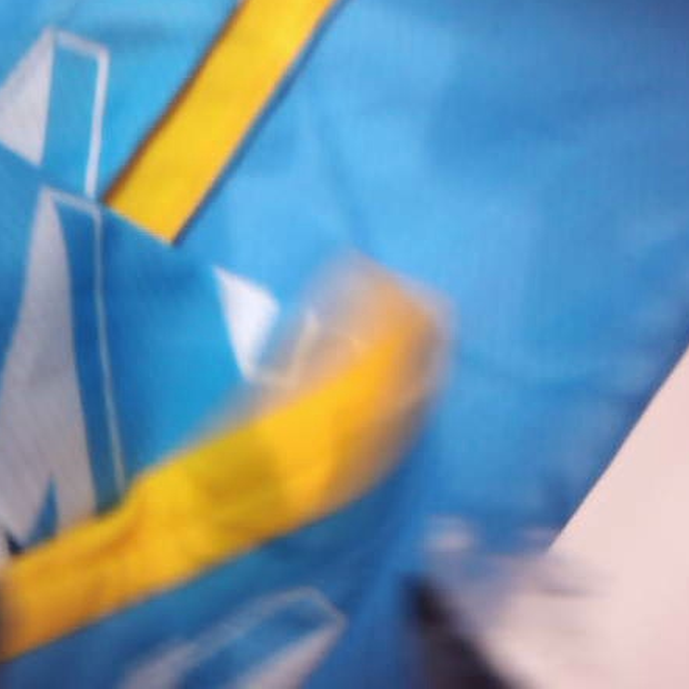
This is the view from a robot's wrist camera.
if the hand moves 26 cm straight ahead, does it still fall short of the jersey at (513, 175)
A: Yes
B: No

B

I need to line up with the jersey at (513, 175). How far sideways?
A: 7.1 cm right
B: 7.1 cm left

A

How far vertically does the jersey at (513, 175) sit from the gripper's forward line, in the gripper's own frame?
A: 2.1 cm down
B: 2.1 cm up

B

